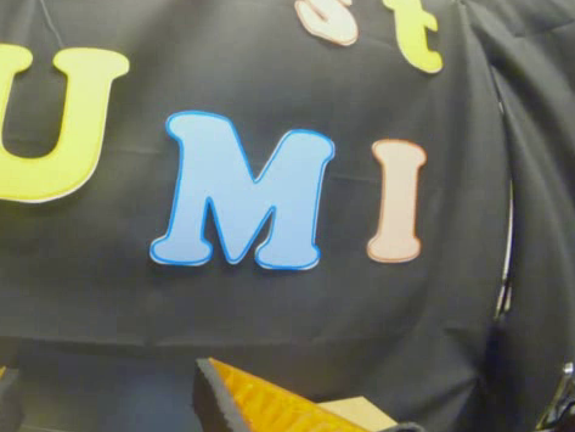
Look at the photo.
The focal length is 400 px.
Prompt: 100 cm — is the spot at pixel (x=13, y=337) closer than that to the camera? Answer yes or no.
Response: yes

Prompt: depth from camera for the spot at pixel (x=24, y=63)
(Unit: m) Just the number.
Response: 0.526

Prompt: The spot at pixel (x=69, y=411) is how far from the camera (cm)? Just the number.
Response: 34.0

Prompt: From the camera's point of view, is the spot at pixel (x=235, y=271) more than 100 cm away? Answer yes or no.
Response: no

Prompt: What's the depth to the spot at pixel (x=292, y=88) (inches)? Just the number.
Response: 31.0

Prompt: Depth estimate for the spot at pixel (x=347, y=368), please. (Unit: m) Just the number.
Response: 0.892

